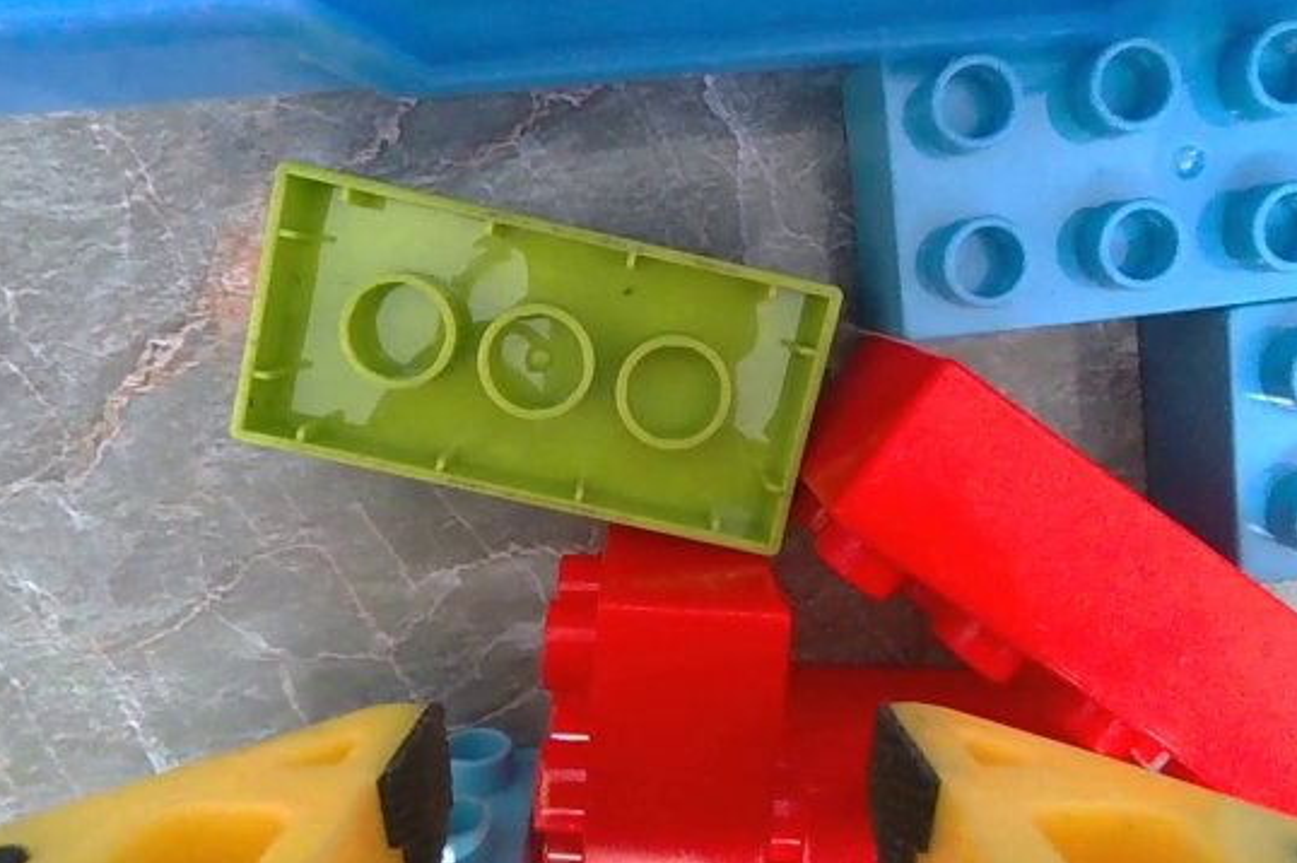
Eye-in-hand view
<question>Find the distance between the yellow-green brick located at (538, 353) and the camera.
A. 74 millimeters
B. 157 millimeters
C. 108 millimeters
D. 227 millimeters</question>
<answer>C</answer>
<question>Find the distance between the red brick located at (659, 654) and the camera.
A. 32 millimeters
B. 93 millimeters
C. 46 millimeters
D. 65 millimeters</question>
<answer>B</answer>
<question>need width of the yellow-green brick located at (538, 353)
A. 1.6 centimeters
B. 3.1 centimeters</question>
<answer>B</answer>
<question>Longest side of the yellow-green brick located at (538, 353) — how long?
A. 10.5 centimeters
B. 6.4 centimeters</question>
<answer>B</answer>
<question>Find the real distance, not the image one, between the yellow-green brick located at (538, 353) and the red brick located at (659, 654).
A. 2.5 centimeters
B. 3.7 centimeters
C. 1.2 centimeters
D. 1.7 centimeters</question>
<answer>B</answer>
